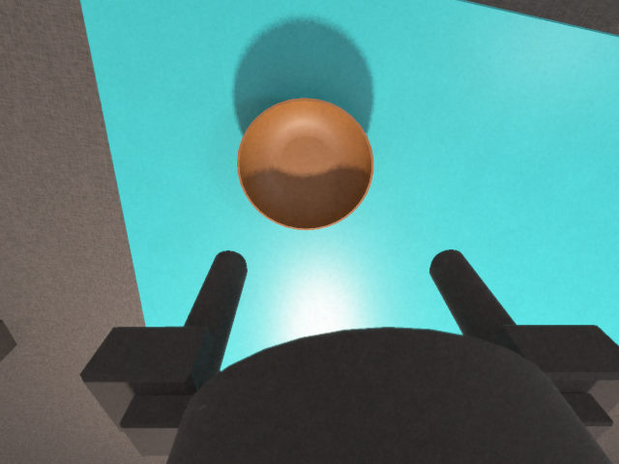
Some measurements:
Question: Does the spot at (x=279, y=297) lie farther from the camera than the spot at (x=329, y=164)?
Answer: yes

Question: Does the bowl near (x=305, y=163) fall at a range of less than 1 metre from the camera?
Answer: yes

Question: How much distance separates the camera from the spot at (x=14, y=294)? (in meters) Answer in a sentence.
Answer: The camera is 1.597 metres from the spot at (x=14, y=294).

Question: Is the spot at (x=142, y=138) nearer the camera than the spot at (x=393, y=241) is?
Answer: yes

Question: Find the depth of the spot at (x=340, y=176). (in meters) Answer in a sentence.
Answer: I'd estimate 0.402 metres.

Question: How far away does the spot at (x=144, y=176) sit from the point where this was shot? (in meters) Answer in a sentence.
Answer: I'd estimate 0.415 metres.

